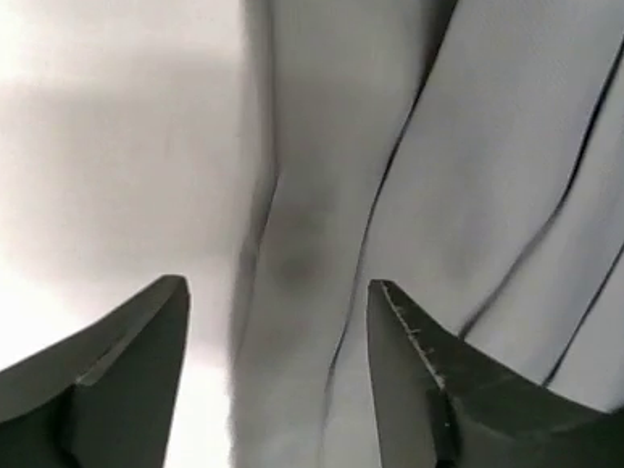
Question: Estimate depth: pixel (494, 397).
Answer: Close to 79 mm.

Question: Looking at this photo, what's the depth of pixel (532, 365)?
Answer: 220 mm from the camera.

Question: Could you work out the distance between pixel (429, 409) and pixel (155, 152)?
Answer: About 109 mm apart.

